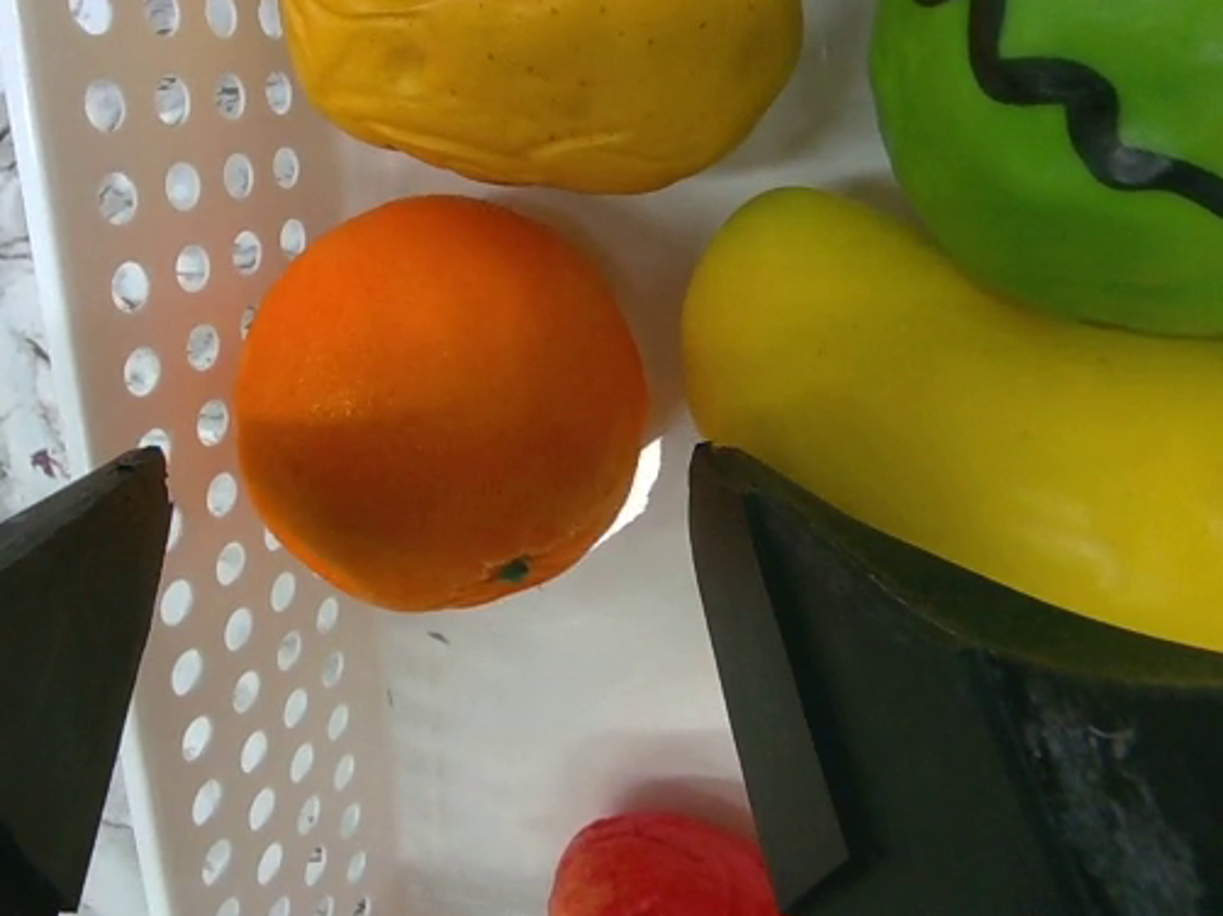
- Using screen coordinates where y increases downward, is the dy needed to move a cursor from the green fruit seen at column 1056, row 69 to the dull orange fruit seen at column 444, row 386 positive or negative?
(a) positive
(b) negative
- (a)
- Suppose a light puff of air blows the dull orange fruit seen at column 444, row 386 slightly toward the camera's right. Do the dull orange fruit seen at column 444, row 386 and the green fruit seen at column 1056, row 69 end up further apart or closer together?
(a) further apart
(b) closer together
- (b)
- Loading items starting from the right side of the image, is the dull orange fruit seen at column 444, row 386 loaded before or after the green fruit seen at column 1056, row 69?
(a) after
(b) before
- (a)
- If someone wrongly assumed the green fruit seen at column 1056, row 69 and the dull orange fruit seen at column 444, row 386 were equally far from the camera, would they overestimate or underestimate how big the green fruit seen at column 1056, row 69 is compared with the dull orange fruit seen at column 444, row 386?
(a) underestimate
(b) overestimate
- (b)
